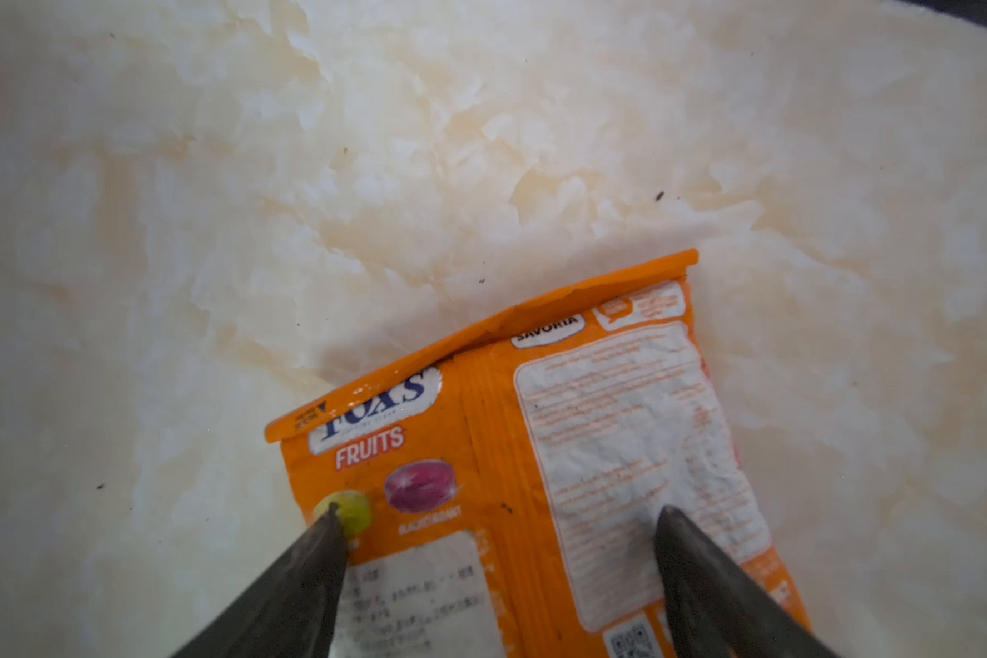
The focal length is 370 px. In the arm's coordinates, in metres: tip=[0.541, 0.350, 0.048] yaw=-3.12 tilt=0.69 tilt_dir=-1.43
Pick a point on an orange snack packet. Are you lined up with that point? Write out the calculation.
Orange snack packet: at (499, 460)
Where the gripper would land if lowered straight down: (492, 530)
Offset right in the image ≈ 0.002 m
Offset up in the image ≈ 0.016 m
Image right, in the arm's axes = (cos(yaw), sin(yaw)) = (cos(-3.12), sin(-3.12)) = (-1.000, -0.022)
Image up, in the arm's axes = (-sin(yaw), cos(yaw)) = (0.022, -1.000)
Move = offset right × image right + offset up × image up = 0.002 × (-1.000, -0.022) + 0.016 × (0.022, -1.000) = (-0.002, -0.016) m
New position = tip + move = (0.541, 0.350) + (-0.002, -0.016) = (0.539, 0.334) m
Length of the move = √((-0.002)² + (-0.016)²) = 0.016 m
Lined up (within 0.02 m)? 0.016 < 0.02, so yes
